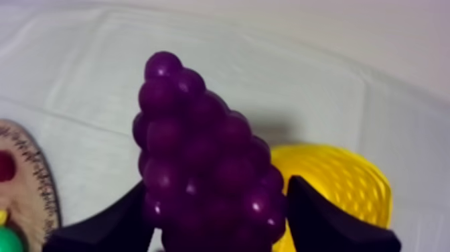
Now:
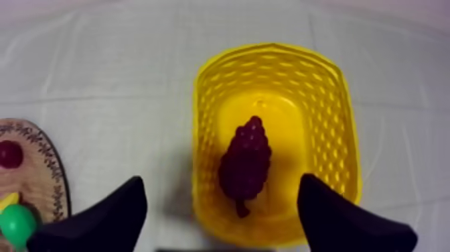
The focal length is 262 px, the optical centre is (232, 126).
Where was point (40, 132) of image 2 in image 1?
[38, 152]
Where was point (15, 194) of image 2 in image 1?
[3, 211]
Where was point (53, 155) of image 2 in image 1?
[49, 185]
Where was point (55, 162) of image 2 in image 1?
[50, 193]
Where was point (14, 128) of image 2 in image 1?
[10, 135]
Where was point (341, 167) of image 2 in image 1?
out of view
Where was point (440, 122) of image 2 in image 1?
out of view
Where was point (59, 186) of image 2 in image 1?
[51, 221]
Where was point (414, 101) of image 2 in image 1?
[439, 201]
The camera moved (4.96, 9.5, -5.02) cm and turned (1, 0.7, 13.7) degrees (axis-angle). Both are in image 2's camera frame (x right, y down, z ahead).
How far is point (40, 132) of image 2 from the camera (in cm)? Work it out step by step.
In image 1: (38, 152)
Lens distortion: too large to triangulate
Depth by eye ≈ 33.2 cm
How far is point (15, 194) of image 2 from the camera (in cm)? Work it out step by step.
In image 1: (3, 211)
Lens distortion: too large to triangulate
Depth by eye ≈ 29.7 cm
